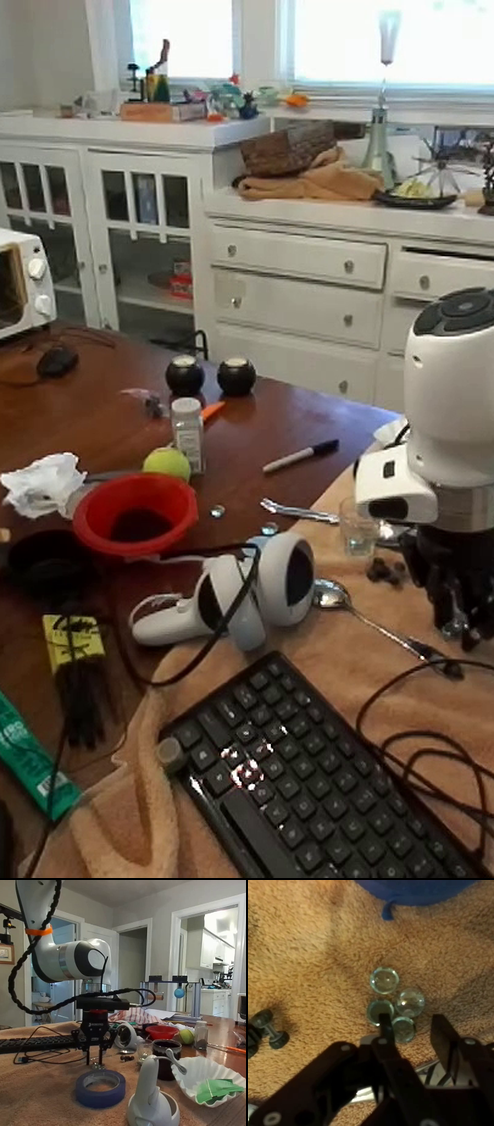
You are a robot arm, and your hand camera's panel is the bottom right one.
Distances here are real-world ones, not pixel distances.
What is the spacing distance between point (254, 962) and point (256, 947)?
0.033ft

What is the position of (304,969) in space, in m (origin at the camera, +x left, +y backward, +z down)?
(0.043, -0.160, -0.021)

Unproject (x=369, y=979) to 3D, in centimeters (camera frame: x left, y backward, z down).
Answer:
(0.1, -16.6, -1.6)

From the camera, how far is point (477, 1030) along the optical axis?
177 millimetres

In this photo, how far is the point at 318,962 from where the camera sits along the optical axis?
160 mm

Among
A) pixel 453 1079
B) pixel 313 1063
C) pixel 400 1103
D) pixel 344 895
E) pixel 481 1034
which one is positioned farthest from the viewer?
pixel 481 1034

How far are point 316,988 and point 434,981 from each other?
7.9 cm

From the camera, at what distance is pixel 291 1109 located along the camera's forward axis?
0.082 meters

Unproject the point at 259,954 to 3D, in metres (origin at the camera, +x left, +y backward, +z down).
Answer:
(0.071, -0.159, -0.031)

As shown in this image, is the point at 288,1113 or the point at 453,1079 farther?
the point at 453,1079

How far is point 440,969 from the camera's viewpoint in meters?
0.168

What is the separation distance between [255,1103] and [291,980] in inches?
3.71

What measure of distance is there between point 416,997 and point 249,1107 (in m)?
0.141

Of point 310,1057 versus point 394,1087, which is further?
point 310,1057

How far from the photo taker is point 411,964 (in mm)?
166

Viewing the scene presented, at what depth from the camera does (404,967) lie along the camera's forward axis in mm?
166

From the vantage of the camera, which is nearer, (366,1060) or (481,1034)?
(366,1060)

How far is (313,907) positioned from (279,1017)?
0.246ft

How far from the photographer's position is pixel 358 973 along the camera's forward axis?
0.165m

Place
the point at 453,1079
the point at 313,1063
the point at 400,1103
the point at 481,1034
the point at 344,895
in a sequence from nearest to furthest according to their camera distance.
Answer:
the point at 400,1103
the point at 313,1063
the point at 453,1079
the point at 344,895
the point at 481,1034

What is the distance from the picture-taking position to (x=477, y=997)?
172 mm

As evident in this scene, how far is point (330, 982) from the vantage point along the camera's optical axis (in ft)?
0.541
